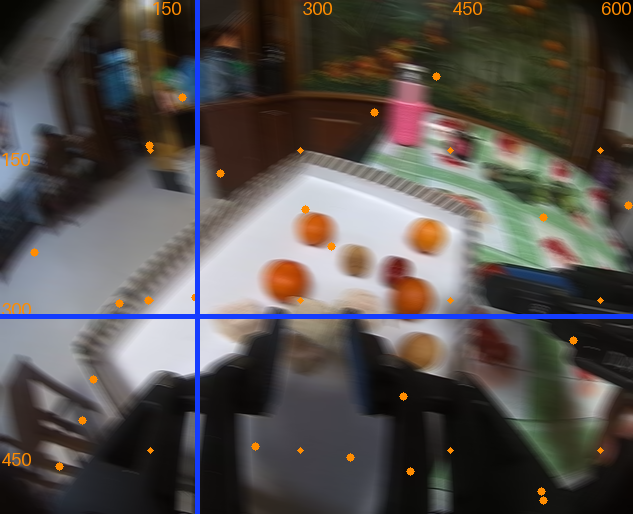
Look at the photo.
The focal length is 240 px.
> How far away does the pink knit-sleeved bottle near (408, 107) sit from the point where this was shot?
Roughly 40.0 cm.
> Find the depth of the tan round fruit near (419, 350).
Roughly 13.5 cm.
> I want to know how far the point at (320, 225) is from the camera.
Roughly 21.4 cm.
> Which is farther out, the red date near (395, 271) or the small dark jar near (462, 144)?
The small dark jar.
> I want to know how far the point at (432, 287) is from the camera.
Roughly 19.6 cm.
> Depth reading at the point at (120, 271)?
Roughly 122.6 cm.
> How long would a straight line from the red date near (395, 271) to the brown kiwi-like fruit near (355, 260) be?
Roughly 3.4 cm.
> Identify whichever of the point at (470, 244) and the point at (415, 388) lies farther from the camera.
The point at (470, 244).
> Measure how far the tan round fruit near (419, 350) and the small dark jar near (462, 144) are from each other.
Roughly 48.7 cm.
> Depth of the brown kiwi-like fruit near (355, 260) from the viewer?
Roughly 19.3 cm.
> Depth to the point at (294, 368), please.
Roughly 14.3 cm.
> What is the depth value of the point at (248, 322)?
Roughly 14.9 cm.
